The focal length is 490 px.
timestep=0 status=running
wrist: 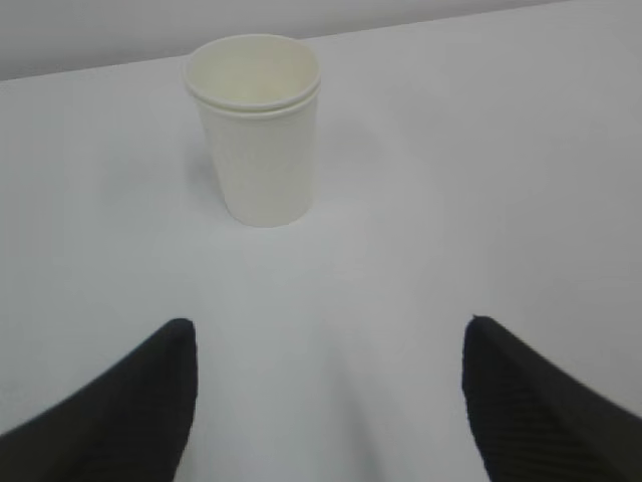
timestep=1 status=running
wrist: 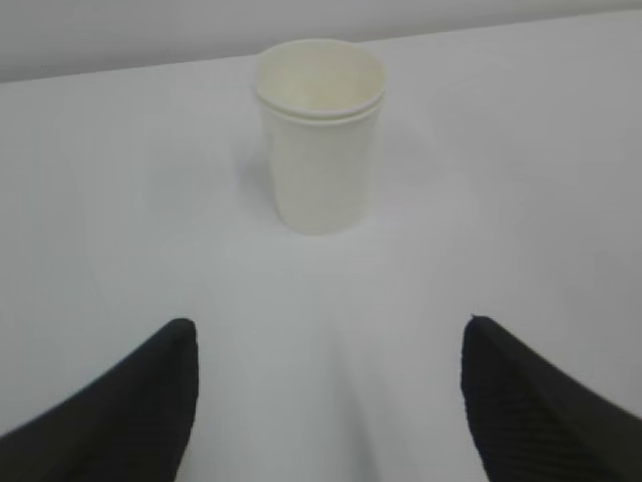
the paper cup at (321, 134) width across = 5.4 centimetres
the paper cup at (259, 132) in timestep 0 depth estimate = 23.3 centimetres
